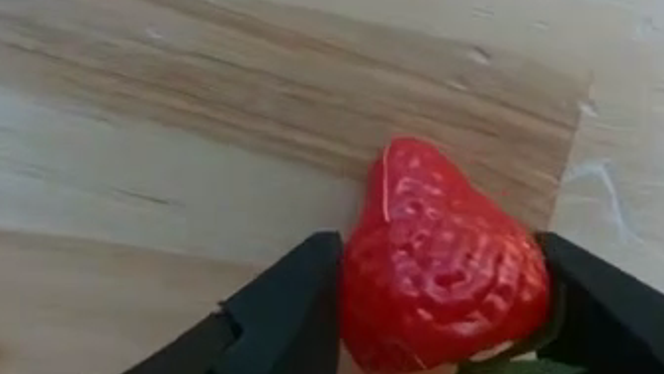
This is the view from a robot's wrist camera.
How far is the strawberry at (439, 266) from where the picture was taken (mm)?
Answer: 89 millimeters, roughly.
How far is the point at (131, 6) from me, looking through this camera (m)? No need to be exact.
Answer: Somewhere near 0.10 meters.
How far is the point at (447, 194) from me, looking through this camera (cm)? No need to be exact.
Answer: About 10 centimeters.
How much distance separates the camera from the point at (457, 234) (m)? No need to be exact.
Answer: Depth: 0.09 meters.
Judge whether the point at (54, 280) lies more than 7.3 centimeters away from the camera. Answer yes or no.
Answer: Yes
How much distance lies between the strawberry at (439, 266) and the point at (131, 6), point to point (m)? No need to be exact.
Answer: 0.06 meters
